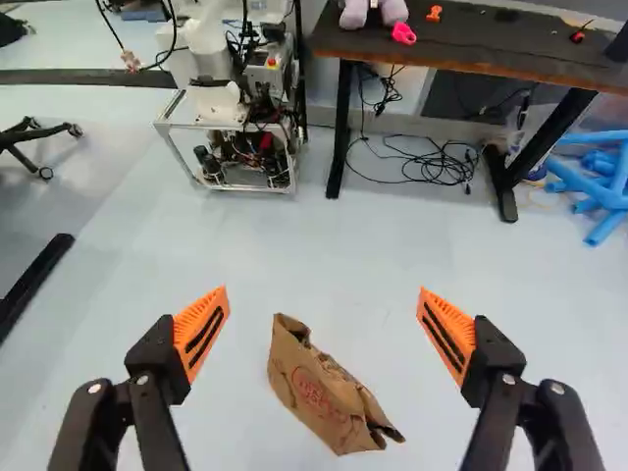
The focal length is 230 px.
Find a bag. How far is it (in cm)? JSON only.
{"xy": [320, 396], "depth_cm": 59.0}
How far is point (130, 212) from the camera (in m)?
1.107
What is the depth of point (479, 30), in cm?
72.6
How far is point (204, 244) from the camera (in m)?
1.021
